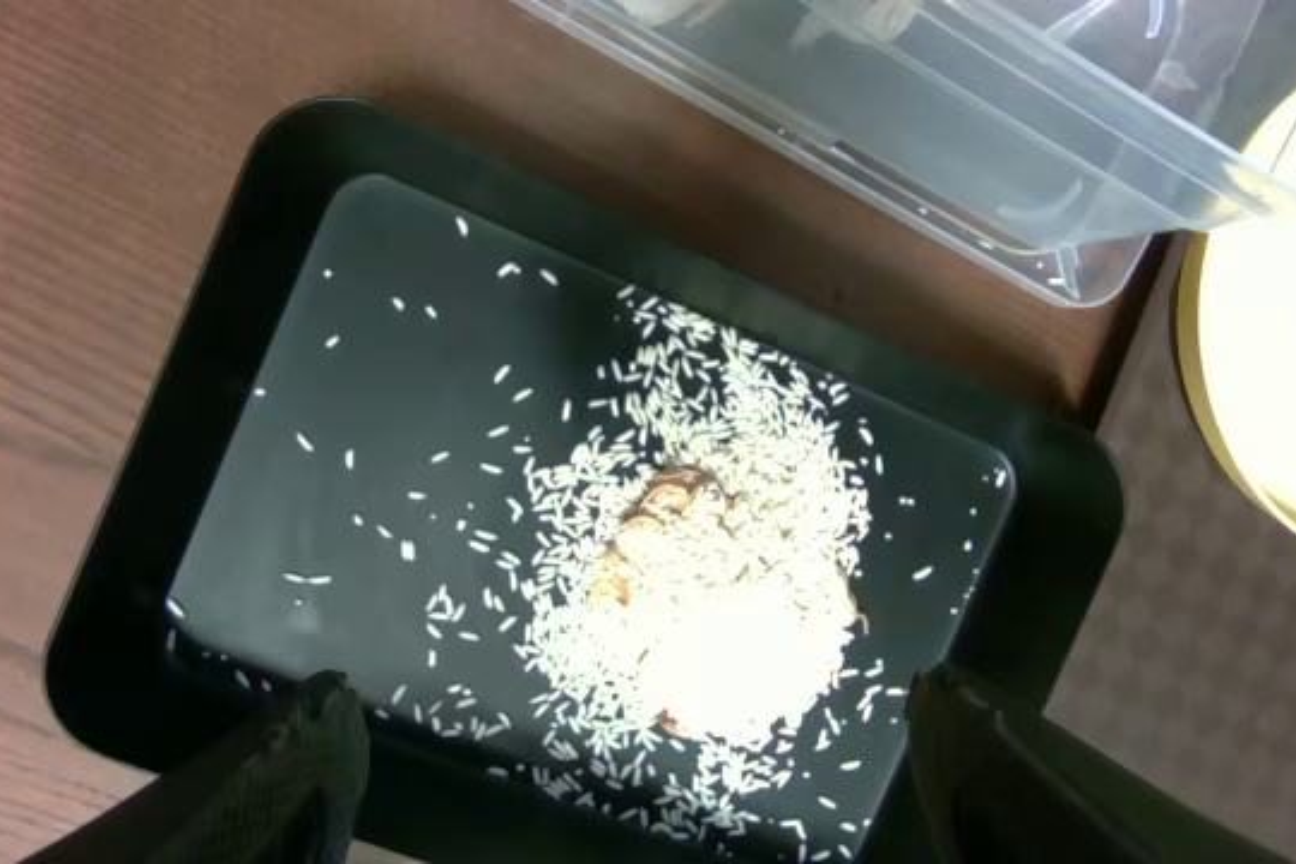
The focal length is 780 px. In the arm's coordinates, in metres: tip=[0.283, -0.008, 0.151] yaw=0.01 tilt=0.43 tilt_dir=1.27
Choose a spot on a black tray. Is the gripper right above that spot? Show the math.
Black tray: pixel (327, 207)
Going straight down, the gripper lands at: (557, 514)
Offset right in the picture ≈ -0.071 m
Offset up in the picture ≈ 0.095 m
Picture right, in the arm's axes = (cos(yaw), sin(yaw)) = (cos(0.01), sin(0.01)) = (1.000, 0.010)
Picture up, in the arm's axes = (-sin(yaw), cos(yaw)) = (-0.010, 1.000)
Move = offset right × picture right + offset up × picture up = -0.071 × (1.000, 0.010) + 0.095 × (-0.010, 1.000) = (-0.072, 0.094) m
Target = tip + move = (0.283, -0.008) + (-0.072, 0.094) = (0.211, 0.086) m
Distance to move = √((-0.072)² + 0.094²) = 0.118 m
Lined up (within 0.02 m)? 0.118 ≥ 0.02, so no
